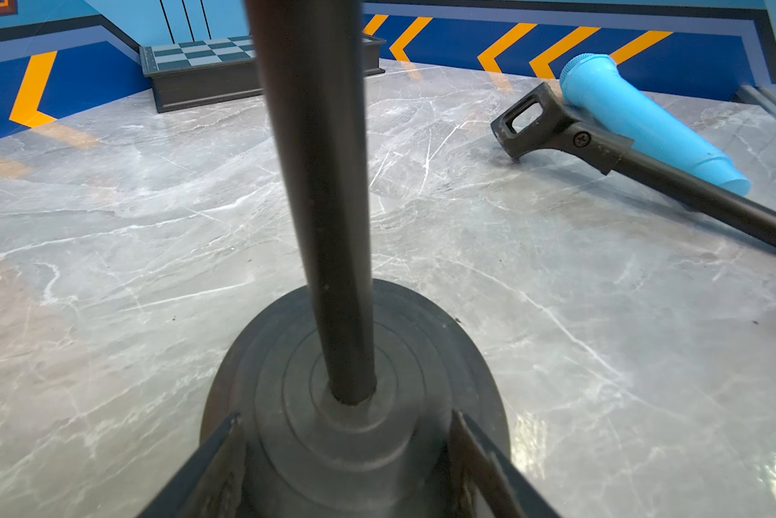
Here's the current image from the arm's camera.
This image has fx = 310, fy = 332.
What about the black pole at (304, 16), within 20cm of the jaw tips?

Yes

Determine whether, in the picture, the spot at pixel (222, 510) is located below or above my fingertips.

Below

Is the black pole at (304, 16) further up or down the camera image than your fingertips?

Up

